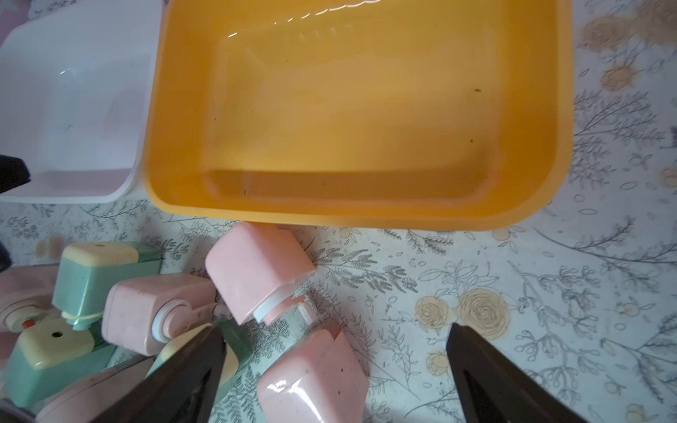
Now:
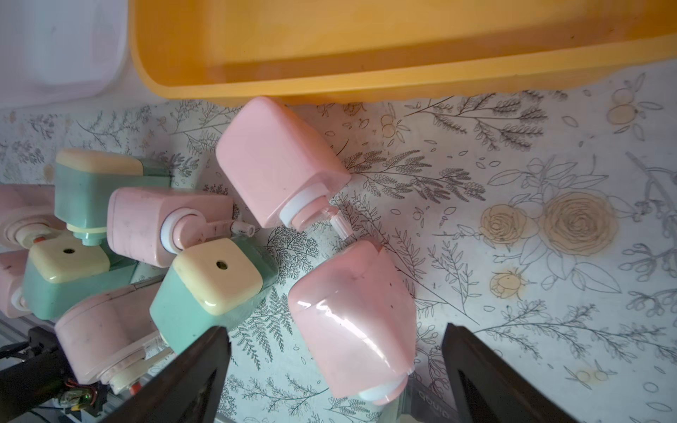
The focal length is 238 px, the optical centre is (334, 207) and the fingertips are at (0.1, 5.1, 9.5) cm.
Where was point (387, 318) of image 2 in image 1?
[334, 404]
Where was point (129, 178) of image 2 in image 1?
[126, 267]
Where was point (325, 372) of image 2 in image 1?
out of view
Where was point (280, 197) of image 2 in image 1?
[253, 303]
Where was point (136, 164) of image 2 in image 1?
[133, 253]
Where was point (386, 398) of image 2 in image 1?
out of view
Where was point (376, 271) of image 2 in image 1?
[328, 361]
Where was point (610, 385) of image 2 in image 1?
out of view
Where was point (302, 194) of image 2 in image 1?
[272, 298]
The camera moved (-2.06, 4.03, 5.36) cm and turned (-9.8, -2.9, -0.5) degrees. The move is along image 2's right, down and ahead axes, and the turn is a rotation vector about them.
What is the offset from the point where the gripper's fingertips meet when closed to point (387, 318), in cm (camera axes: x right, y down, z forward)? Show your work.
Match in image 1: (334, 404)
Lens distortion: small
Without the rotation = (334, 404) rotated by (9.8, 2.9, 0.5) degrees = (344, 344)
Disparity in x = 344 - 387 = -43 px
Pixels from centre = 344 - 334 = 10 px
Depth = (focal length * move right - pixels from centre * move ahead) / disparity = (238 * (-2.06) - 10 * 5.36) / (-43) = (-490.28 - 53.6) / (-43) = -543.88 / (-43) = 12.6 cm
Right of the camera ~ 2.8 cm
Down from the camera ~ 5.5 cm
Offset = (right, down, depth) - fingertips = (2.8, 5.5, 12.6) - (0.1, 5.1, 9.5) = (2.7, 0.4, 3.1) cm
Would the fingertips close on that exact spot? no
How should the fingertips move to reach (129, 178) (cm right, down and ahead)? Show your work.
Match in image 1: (126, 267)
Lens distortion: small, but non-square pixels can throw off triangulation
Depth ~ 23.7 cm
Right of the camera ~ -20.4 cm
Down from the camera ~ -2.7 cm
Offset = (right, down, depth) - fingertips = (-20.4, -2.7, 23.7) - (0.1, 5.1, 9.5) = (-20.5, -7.8, 14.2) cm
Would the fingertips close on that exact spot? no
